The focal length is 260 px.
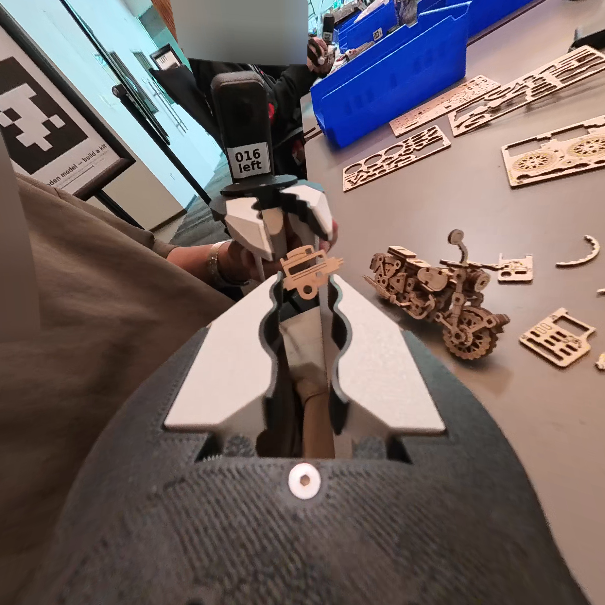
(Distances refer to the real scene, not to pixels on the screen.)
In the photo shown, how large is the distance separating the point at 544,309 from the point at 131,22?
6900 millimetres

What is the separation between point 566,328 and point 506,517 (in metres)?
0.188

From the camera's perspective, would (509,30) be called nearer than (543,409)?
No

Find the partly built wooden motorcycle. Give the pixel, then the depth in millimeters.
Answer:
(434, 291), 197 millimeters

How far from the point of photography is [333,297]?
4.90 inches

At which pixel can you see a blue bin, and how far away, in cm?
(393, 87), 50.0 cm

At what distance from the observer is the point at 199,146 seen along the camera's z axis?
4992 millimetres

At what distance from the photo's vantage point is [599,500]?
0.124 metres

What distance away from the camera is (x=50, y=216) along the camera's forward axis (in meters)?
0.260

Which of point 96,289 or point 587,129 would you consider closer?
point 96,289

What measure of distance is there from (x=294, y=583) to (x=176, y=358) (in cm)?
6.2

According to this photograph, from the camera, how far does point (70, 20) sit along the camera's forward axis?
3212mm

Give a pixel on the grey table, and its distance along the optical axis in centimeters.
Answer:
(548, 430), 14.7 centimeters

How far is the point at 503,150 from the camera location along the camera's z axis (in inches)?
12.20

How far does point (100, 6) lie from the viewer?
3.772 meters

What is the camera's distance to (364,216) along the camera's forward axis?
369 millimetres

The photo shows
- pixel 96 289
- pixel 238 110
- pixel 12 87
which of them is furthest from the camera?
pixel 12 87

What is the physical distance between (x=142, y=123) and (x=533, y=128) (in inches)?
36.68

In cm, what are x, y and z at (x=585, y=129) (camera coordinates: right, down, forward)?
(30.2, -18.5, 27.3)

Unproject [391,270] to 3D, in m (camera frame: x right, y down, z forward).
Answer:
(0.082, -0.029, 0.239)
